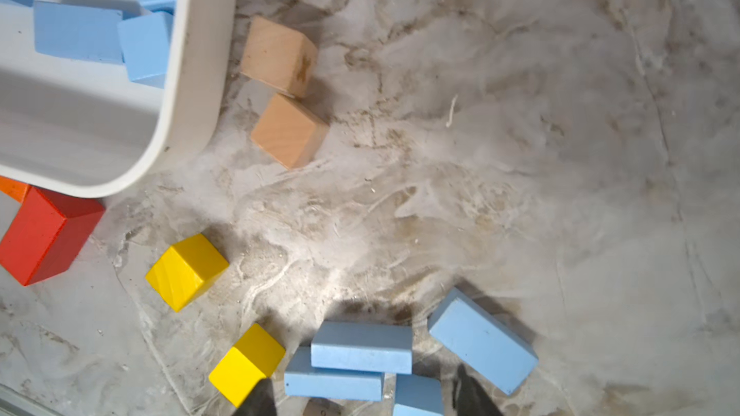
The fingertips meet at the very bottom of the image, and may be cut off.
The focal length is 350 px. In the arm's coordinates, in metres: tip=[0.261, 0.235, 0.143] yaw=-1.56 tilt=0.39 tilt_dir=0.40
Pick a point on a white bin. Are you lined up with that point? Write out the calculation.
White bin: pixel (53, 122)
Going straight down, the gripper lands at: (399, 262)
Offset right in the image ≈ -0.234 m
Offset up in the image ≈ 0.082 m
Image right, in the arm's axes = (cos(yaw), sin(yaw)) = (cos(-1.56), sin(-1.56)) = (0.011, -1.000)
Image up, in the arm's axes = (-sin(yaw), cos(yaw)) = (1.000, 0.011)
Move = offset right × image right + offset up × image up = -0.234 × (0.011, -1.000) + 0.082 × (1.000, 0.011) = (0.079, 0.235) m
New position = tip + move = (0.261, 0.235) + (0.079, 0.235) = (0.340, 0.470) m
Distance to move = √(0.079² + 0.235²) = 0.248 m
Lined up (within 0.02 m)? 0.248 ≥ 0.02, so no
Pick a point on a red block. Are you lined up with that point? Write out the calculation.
Red block: pixel (56, 219)
Going straight down, the gripper lands at: (399, 262)
Offset right in the image ≈ -0.213 m
Offset up in the image ≈ 0.023 m
Image right, in the arm's axes = (cos(yaw), sin(yaw)) = (cos(-1.56), sin(-1.56)) = (0.011, -1.000)
Image up, in the arm's axes = (-sin(yaw), cos(yaw)) = (1.000, 0.011)
Move = offset right × image right + offset up × image up = -0.213 × (0.011, -1.000) + 0.023 × (1.000, 0.011) = (0.021, 0.213) m
New position = tip + move = (0.261, 0.235) + (0.021, 0.213) = (0.282, 0.448) m
Distance to move = √(0.021² + 0.213²) = 0.214 m
Lined up (within 0.02 m)? 0.214 ≥ 0.02, so no
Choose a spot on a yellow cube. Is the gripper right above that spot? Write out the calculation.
Yellow cube: pixel (256, 354)
Going straight down, the gripper lands at: (399, 262)
Offset right in the image ≈ -0.089 m
Offset up in the image ≈ -0.055 m
Image right, in the arm's axes = (cos(yaw), sin(yaw)) = (cos(-1.56), sin(-1.56)) = (0.011, -1.000)
Image up, in the arm's axes = (-sin(yaw), cos(yaw)) = (1.000, 0.011)
Move = offset right × image right + offset up × image up = -0.089 × (0.011, -1.000) + (-0.055) × (1.000, 0.011) = (-0.056, 0.088) m
New position = tip + move = (0.261, 0.235) + (-0.056, 0.088) = (0.205, 0.323) m
Distance to move = √((-0.056)² + 0.088²) = 0.104 m
Lined up (within 0.02 m)? 0.104 ≥ 0.02, so no
